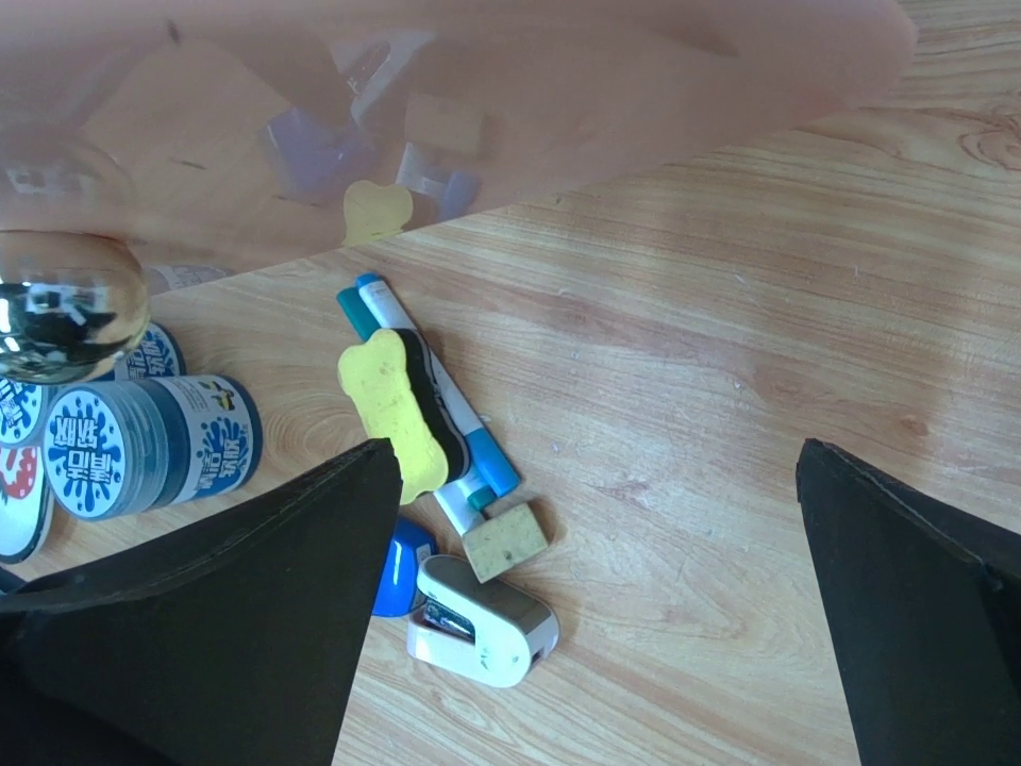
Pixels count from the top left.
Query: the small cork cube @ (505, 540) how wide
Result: 21 millimetres
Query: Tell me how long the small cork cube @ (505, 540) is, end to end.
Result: 32 millimetres
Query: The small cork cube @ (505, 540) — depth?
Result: 285 millimetres
